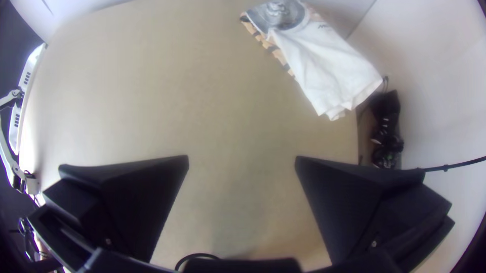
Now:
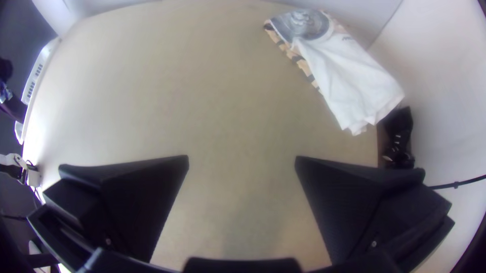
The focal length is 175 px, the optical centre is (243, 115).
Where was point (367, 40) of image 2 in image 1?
[348, 28]
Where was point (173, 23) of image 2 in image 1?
[153, 21]
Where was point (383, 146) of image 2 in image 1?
[371, 130]
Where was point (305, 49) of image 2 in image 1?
[280, 39]
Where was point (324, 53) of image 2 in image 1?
[299, 42]
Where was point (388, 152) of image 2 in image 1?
[376, 135]
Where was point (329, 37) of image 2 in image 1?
[305, 25]
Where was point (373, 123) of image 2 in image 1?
[350, 108]
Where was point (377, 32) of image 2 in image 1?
[358, 19]
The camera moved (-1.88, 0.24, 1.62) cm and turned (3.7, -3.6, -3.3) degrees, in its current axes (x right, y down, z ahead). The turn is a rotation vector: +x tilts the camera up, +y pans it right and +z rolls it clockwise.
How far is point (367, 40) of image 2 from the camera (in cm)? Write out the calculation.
Same point in image 1: (348, 28)
Lens distortion: too large to triangulate
Estimated depth ≈ 63.6 cm
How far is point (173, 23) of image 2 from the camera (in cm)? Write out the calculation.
Same point in image 1: (153, 21)
Lens distortion: too large to triangulate
Estimated depth ≈ 38.3 cm
